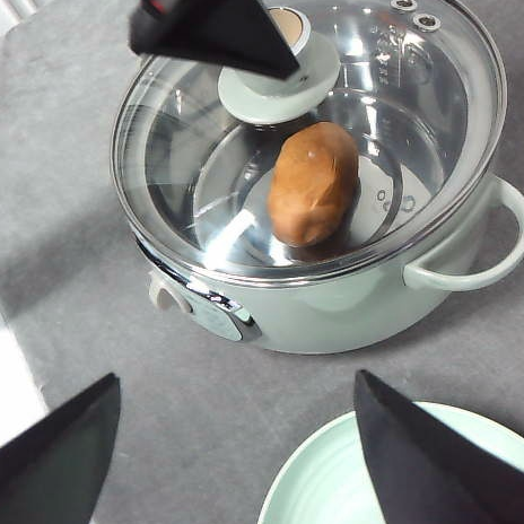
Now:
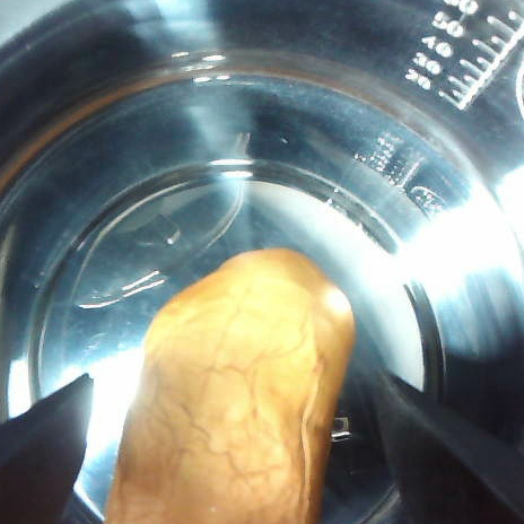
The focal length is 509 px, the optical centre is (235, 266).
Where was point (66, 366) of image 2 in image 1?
[244, 208]
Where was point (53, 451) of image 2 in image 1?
on the gripper
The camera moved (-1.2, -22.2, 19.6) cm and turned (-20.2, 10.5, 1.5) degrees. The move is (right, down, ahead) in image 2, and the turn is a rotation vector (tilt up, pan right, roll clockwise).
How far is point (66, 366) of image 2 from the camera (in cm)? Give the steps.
Same point in image 1: (244, 208)
Lens distortion: small
With the camera's turn undone = (244, 208) rotated by (20.2, -10.5, -1.5) degrees = (140, 8)
Shift in y = 8 - 366 = -358 px
Pixels from centre = 8 - 266 = -258 px
Depth = (focal length * move down - pixels from centre * move ahead) / shift = (509 * (-22.2) - (-258) * 19.6) / (-358) = (-11299.8 - (-5056.8)) / (-358) = -6243 / (-358) = 17.4 cm
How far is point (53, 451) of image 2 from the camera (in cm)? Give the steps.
Same point in image 1: it moves with the camera, so can't triangulate
Depth: about 10.0 cm
